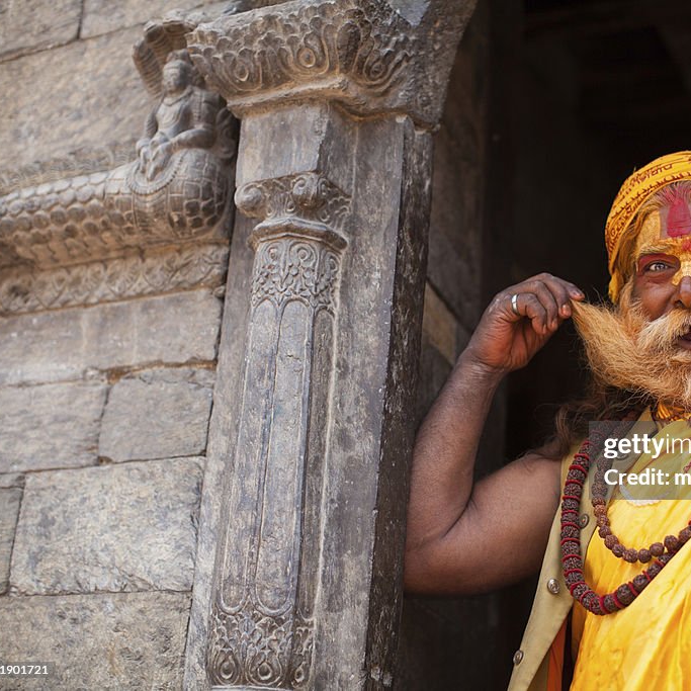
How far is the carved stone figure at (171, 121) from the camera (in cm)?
310.9
